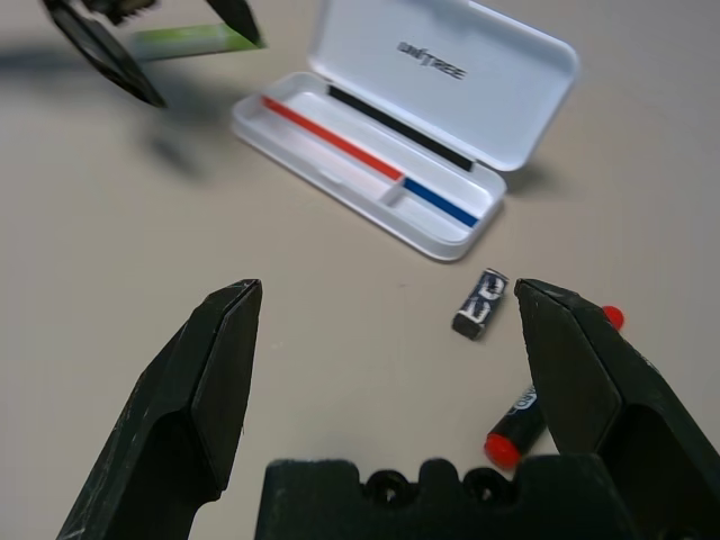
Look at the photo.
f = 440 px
How far apart, point to point, are the point at 492,449 and the green bar seen at 191,42? Answer in inches.
15.4 in

Estimate how far from the lens the green bar seen at 191,42 is. Answer in inches.
15.1 in

Need depth of the point at 676,93 from the camera. Answer in inches.
17.5 in

Is the separation between the point at 669,82 and the camera under 40 in?
Yes

closer to camera: the point at 160,16 or the point at 269,300?
The point at 269,300

How far away from the viewer does the point at 340,224 sit? Answer in inches.
11.3 in

